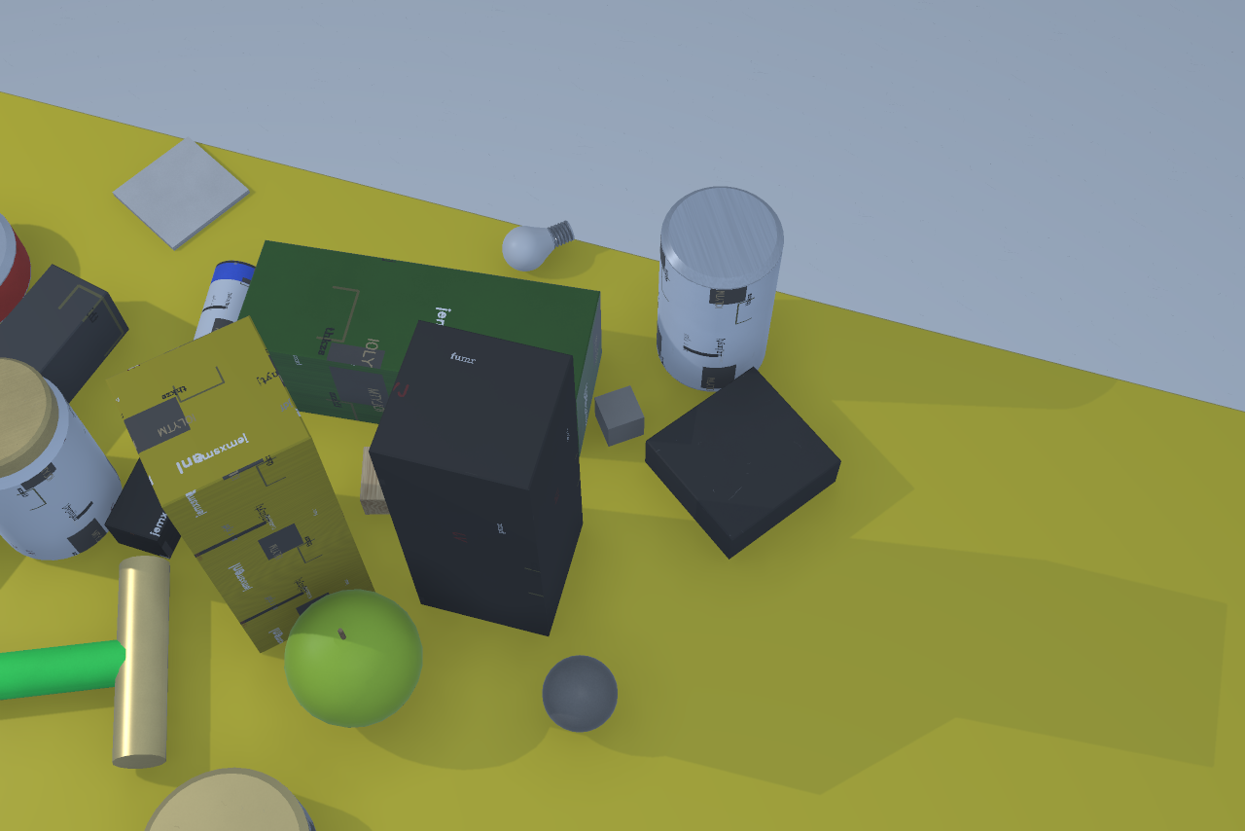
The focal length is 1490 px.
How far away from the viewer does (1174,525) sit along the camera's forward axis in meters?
0.850

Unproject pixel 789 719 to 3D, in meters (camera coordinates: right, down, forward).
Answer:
(0.089, 0.163, 0.798)

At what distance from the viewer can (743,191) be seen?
81.0cm

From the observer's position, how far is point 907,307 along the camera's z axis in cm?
201.4

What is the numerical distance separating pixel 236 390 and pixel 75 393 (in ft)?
0.881

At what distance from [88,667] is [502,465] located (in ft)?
0.941

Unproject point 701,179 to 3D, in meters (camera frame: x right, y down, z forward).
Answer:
(0.112, -0.334, 2.112)

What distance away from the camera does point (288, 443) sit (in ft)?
2.146

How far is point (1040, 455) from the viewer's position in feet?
2.856

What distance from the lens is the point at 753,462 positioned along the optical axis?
2.744 feet

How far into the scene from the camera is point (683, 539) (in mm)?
846

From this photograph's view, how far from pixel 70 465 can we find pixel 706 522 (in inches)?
13.43

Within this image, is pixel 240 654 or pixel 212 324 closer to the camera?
pixel 240 654

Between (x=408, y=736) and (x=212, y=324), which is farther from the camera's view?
(x=212, y=324)

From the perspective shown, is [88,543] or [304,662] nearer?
[304,662]

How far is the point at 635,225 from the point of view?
6.810 feet

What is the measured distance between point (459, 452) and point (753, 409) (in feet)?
0.807
